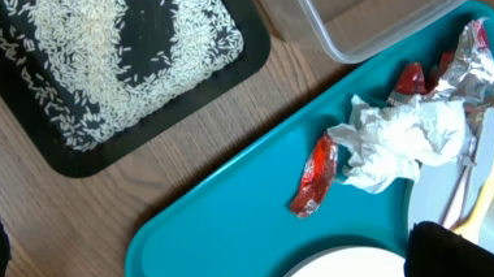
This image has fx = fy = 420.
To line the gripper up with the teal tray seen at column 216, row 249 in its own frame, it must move 21.7 cm down.
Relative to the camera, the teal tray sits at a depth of 37.0 cm.
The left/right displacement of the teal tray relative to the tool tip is 0.8 cm right.
